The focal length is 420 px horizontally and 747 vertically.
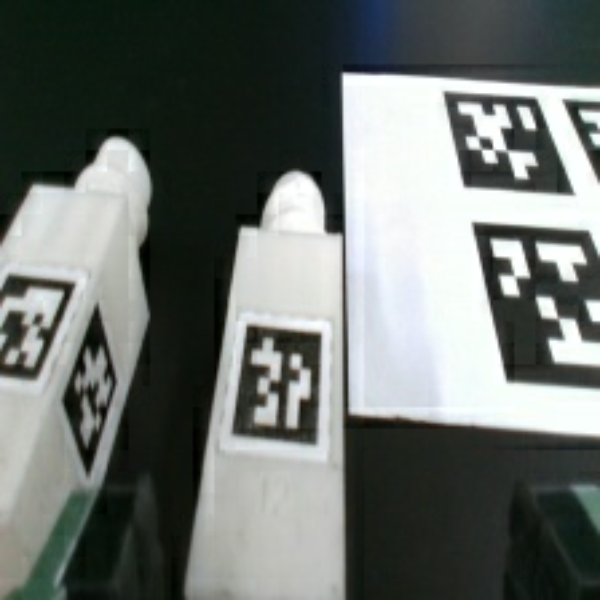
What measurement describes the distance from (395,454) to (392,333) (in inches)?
1.14

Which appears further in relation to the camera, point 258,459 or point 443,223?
point 443,223

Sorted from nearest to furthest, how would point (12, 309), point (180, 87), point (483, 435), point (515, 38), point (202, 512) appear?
point (202, 512)
point (12, 309)
point (483, 435)
point (180, 87)
point (515, 38)

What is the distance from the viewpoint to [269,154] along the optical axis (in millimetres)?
196

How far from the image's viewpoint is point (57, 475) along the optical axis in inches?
4.03

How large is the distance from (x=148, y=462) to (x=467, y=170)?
15.0cm

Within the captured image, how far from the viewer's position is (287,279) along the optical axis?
0.382 feet

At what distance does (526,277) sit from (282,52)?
14.5cm

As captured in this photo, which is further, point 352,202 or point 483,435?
point 352,202

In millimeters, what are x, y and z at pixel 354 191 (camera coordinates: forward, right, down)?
(185, 22, -26)

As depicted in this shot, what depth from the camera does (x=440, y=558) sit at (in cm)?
11.5

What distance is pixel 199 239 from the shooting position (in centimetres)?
17.0

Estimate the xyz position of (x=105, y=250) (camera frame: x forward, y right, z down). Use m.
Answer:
(0.122, -0.057, -0.007)

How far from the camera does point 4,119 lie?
206 mm

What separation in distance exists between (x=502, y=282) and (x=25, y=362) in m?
0.155

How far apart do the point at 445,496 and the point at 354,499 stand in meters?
0.026

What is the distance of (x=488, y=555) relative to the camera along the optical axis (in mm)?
116

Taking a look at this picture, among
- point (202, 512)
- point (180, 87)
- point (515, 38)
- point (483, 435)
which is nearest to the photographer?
point (202, 512)

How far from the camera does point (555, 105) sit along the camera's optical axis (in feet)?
0.716

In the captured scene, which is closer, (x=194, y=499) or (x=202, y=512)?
(x=202, y=512)

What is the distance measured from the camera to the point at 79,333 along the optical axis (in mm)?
110

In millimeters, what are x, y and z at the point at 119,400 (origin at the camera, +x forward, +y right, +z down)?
(132, -58, 18)

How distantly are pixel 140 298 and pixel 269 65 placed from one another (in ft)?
0.397
